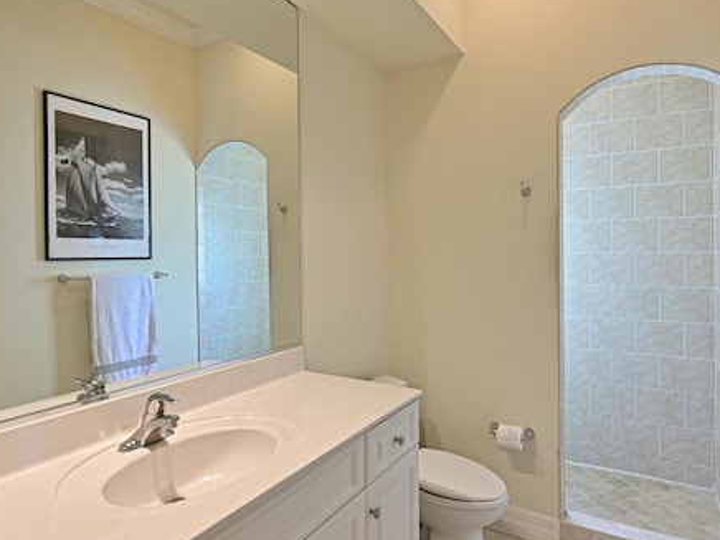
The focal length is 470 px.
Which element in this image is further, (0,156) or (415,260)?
(415,260)

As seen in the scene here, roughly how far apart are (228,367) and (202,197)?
581 mm

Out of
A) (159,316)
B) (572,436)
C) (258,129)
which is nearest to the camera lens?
(159,316)

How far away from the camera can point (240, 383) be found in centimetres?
166

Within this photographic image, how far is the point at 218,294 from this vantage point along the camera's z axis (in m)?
1.70

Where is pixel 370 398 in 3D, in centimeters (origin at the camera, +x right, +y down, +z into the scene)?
(4, 42, 158)

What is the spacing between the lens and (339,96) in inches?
86.4

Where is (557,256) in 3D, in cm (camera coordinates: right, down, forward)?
(89, -6, 211)

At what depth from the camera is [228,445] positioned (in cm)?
136

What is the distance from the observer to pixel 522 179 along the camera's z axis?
2160 mm

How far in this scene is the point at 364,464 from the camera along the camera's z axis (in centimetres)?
137

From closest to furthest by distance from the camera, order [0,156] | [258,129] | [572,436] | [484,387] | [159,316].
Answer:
[0,156] → [159,316] → [258,129] → [484,387] → [572,436]

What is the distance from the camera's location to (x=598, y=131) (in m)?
2.88

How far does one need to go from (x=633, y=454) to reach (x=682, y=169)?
1694 mm

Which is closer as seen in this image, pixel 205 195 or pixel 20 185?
pixel 20 185

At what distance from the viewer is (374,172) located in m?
2.45

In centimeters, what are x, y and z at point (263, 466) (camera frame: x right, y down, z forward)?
(-22, 44, 110)

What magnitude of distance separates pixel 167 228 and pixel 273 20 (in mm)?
938

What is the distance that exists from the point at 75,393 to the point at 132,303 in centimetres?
28

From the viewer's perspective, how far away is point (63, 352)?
1240mm

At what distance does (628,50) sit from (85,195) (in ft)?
6.88

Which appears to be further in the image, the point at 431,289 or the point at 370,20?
the point at 431,289

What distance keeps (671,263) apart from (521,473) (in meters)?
1.50
